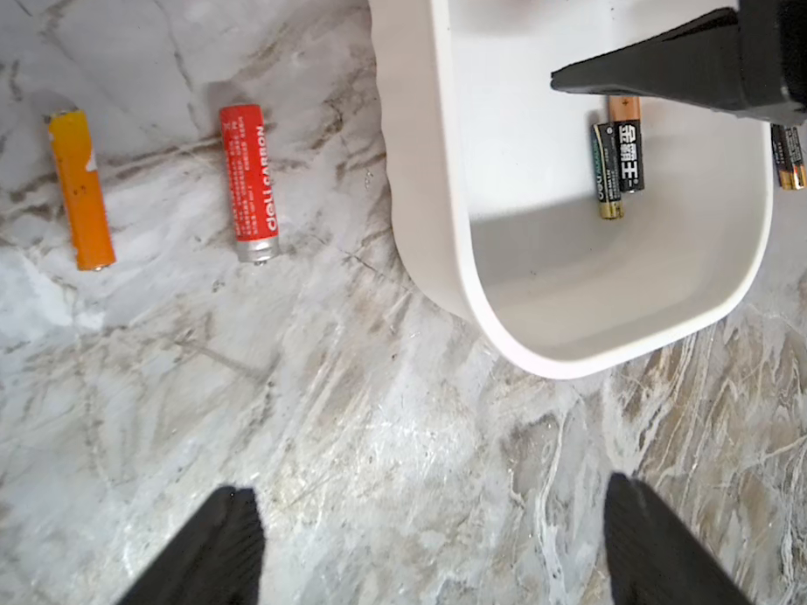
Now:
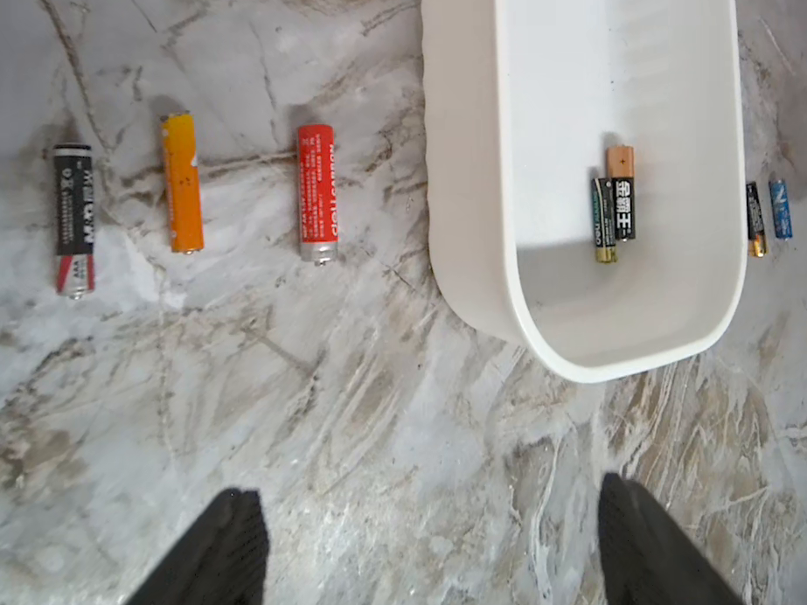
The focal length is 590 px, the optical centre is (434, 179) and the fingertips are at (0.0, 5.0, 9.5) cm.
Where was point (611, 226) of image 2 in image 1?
[615, 177]
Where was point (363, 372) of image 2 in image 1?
[327, 371]
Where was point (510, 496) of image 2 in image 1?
[509, 479]
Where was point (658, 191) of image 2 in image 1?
[668, 134]
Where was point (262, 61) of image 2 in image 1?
[170, 36]
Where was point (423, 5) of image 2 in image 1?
out of view
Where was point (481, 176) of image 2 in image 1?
[432, 152]
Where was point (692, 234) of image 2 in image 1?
[707, 183]
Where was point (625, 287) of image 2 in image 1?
[631, 248]
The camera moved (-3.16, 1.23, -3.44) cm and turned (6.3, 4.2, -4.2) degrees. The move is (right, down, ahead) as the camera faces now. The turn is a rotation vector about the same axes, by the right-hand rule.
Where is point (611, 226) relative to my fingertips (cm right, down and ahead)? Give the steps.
In image 1: (615, 177)
Lens distortion: small
Without the rotation = (615, 177) rotated by (-6.3, -4.2, 4.2) degrees = (567, 253)
Shift in x = 567 − 611 = -44 px
Pixels from centre = 567 − 434 = 133 px
Depth = (focal length × move right − pixels from centre × move ahead) / shift = (590 × (-3.16) − 133 × (-3.44)) / (-44) = (-1864.4 − (-457.52)) / (-44) = -1406.88 / (-44) = 32.0 cm
Right of the camera = (x − centre x) × depth / focal length = (611 − 434) × 32.0 / 590 = 9.6 cm
Down from the camera = (y − centre y) × depth / focal length = (226 − 179) × 32.0 / 590 = 2.5 cm
From the fingertips = (right, down, depth) − fingertips = (9.6, 2.5, 32.0) − (0.0, 5.0, 9.5) = (9.6, -2.5, 22.5) cm
Would closing now pinch that exact spot? no
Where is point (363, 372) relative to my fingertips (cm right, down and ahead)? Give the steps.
In image 1: (327, 371)
Lens distortion: small
Without the rotation = (327, 371) rotated by (-6.3, -4.2, 4.2) degrees = (259, 439)
Shift in x = 259 − 363 = -104 px
Pixels from centre = 259 − 434 = -175 px
Depth = (focal length × move right − pixels from centre × move ahead) / shift = (590 × (-3.16) − (-175) × (-3.44)) / (-104) = (-1864.4 − 602) / (-104) = -2466.4 / (-104) = 23.7 cm
Right of the camera ≈ -2.9 cm
Down from the camera ≈ 7.3 cm
From the fingertips = (right, down, depth) − fingertips = (-2.9, 7.3, 23.7) − (0.0, 5.0, 9.5) = (-2.9, 2.3, 14.2) cm
Would closing now pinch that exact spot? no
